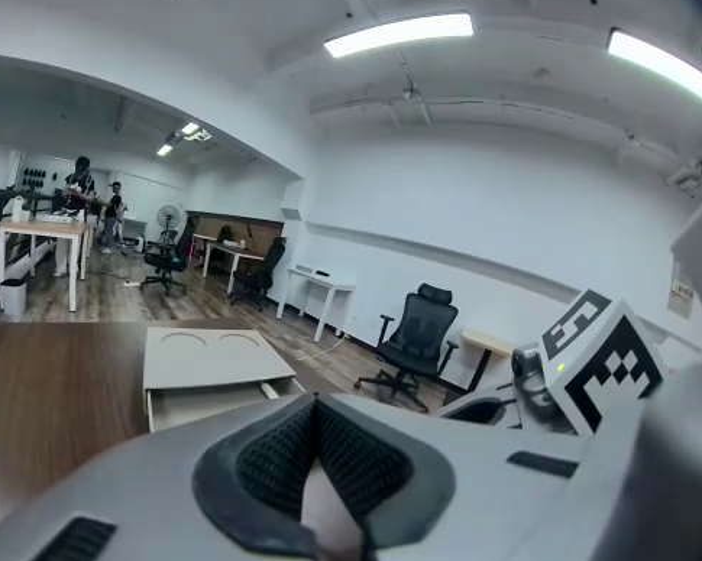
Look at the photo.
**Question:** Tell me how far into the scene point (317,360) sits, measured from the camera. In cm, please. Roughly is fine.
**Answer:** Approximately 203 cm.

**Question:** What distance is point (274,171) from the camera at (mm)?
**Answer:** Its depth is about 3558 mm.

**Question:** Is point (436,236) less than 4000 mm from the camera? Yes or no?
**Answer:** Yes.

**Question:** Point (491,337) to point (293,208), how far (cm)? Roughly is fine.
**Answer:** Looks like 295 cm.

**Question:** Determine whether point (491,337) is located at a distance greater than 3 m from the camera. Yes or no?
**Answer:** No.

